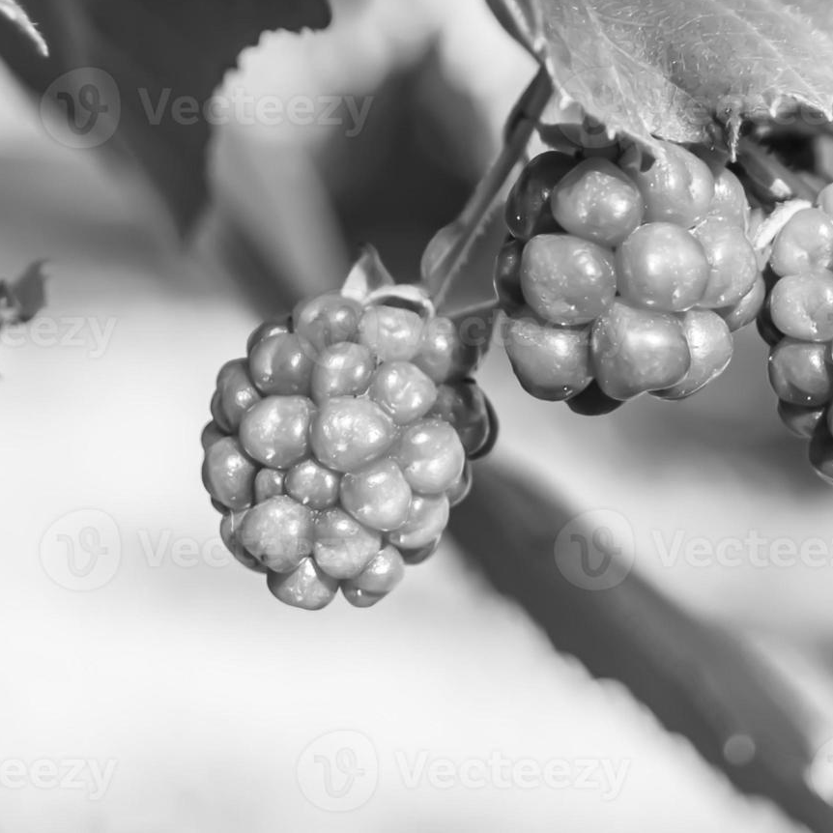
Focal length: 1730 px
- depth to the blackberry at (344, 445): 105mm
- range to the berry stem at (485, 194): 111mm
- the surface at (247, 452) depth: 107mm
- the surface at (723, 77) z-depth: 99mm
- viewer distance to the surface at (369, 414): 106mm
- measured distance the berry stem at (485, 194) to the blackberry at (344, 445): 18mm
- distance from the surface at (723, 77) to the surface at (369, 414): 30mm
